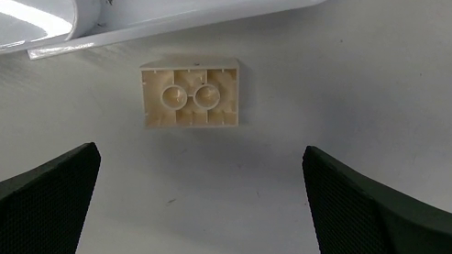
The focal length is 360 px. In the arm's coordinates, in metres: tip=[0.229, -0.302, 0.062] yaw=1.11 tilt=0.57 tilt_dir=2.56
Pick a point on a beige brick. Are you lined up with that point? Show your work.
Beige brick: pixel (192, 94)
Going straight down, the gripper lands at: (197, 124)
Gap right in the picture ≈ -0.002 m
Gap up in the picture ≈ 0.015 m
Picture right, in the arm's axes = (cos(yaw), sin(yaw)) = (cos(1.11), sin(1.11)) = (0.445, 0.896)
Picture up, in the arm's axes = (-sin(yaw), cos(yaw)) = (-0.896, 0.445)
Move = gap right × picture right + gap up × picture up = -0.002 × (0.445, 0.896) + 0.015 × (-0.896, 0.445) = (-0.014, 0.005) m
Target = tip + move = (0.229, -0.302) + (-0.014, 0.005) = (0.215, -0.297) m
Length of the move = √((-0.014)² + 0.005²) = 0.015 m
Lined up (within 0.02 m)? 0.015 < 0.02, so yes
